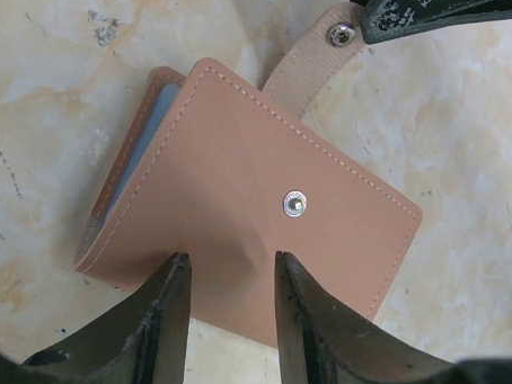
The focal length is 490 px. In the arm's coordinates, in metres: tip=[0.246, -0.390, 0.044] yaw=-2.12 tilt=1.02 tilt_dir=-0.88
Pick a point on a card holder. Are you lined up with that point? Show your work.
Card holder: at (231, 155)
Spot straight below the gripper: (219, 263)
Offset right in the picture: about 0.001 m
Offset up in the picture: about 0.035 m
Picture right, in the arm's axes = (cos(yaw), sin(yaw)) = (cos(-2.12), sin(-2.12)) = (-0.522, -0.853)
Picture up, in the arm's axes = (-sin(yaw), cos(yaw)) = (0.853, -0.522)
Move = offset right * picture right + offset up * picture up = 0.001 * (-0.522, -0.853) + 0.035 * (0.853, -0.522) = (0.029, -0.019) m
Goal = tip + move = (0.246, -0.390) + (0.029, -0.019) = (0.275, -0.409) m
Distance to move = sqrt(0.029^2 + (-0.019)^2) = 0.035 m
Lined up (within 0.02 m)? 0.035 >= 0.02, so no
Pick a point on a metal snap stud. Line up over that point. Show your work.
Metal snap stud: at (294, 202)
Spot straight below the gripper: (219, 263)
Offset right in the picture: about 0.025 m
Offset up in the picture: about 0.021 m
Picture right, in the arm's axes = (cos(yaw), sin(yaw)) = (cos(-2.12), sin(-2.12)) = (-0.522, -0.853)
Picture up, in the arm's axes = (-sin(yaw), cos(yaw)) = (0.853, -0.522)
Move = offset right * picture right + offset up * picture up = 0.025 * (-0.522, -0.853) + 0.021 * (0.853, -0.522) = (0.005, -0.032) m
Goal = tip + move = (0.246, -0.390) + (0.005, -0.032) = (0.251, -0.422) m
Distance to move = sqrt(0.005^2 + (-0.032)^2) = 0.032 m
Lined up before the move (within 0.02 m)? 0.032 >= 0.02, so no
